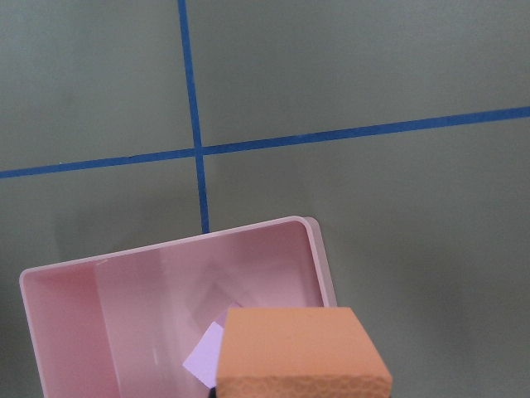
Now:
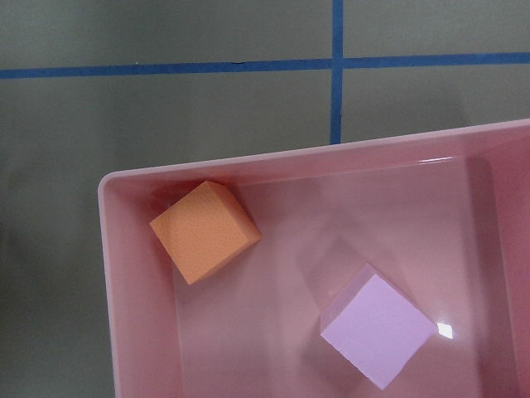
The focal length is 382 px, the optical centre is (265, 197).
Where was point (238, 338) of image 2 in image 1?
[154, 363]
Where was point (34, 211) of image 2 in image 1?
[10, 277]
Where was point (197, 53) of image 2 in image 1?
[100, 151]
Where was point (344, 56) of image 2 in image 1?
[203, 145]
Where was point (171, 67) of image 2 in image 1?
[84, 164]
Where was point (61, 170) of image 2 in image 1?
[23, 246]
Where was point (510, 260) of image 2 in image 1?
[333, 297]
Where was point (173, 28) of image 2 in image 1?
[81, 134]
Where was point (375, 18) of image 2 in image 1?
[221, 113]
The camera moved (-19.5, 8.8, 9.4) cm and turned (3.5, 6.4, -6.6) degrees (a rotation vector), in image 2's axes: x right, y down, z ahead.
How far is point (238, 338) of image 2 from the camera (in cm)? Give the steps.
Same point in image 1: (154, 363)
Lens distortion: small
Corrected for the turn = (154, 363) rotated by (-3.5, -6.4, 6.6) degrees = (81, 382)
Shift in x = 81 - 238 = -157 px
Pixels from centre = 81 - 265 = -184 px
Depth = (focal length * move right - pixels from centre * move ahead) / shift = (382 * (-19.5) - (-184) * 9.4) / (-157) = (-7449 - (-1729.6)) / (-157) = -5719.4 / (-157) = 36.4 cm
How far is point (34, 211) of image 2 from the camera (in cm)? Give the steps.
Same point in image 1: (10, 277)
Lens distortion: small
Corrected for the turn = (10, 277) rotated by (-3.5, -6.4, 6.6) degrees = (-71, 274)
Shift in x = -71 - 34 = -105 px
Pixels from centre = -71 - 265 = -336 px
Depth = (focal length * move right - pixels from centre * move ahead) / shift = (382 * (-19.5) - (-336) * 9.4) / (-105) = (-7449 - (-3158.4)) / (-105) = -4290.6 / (-105) = 40.9 cm
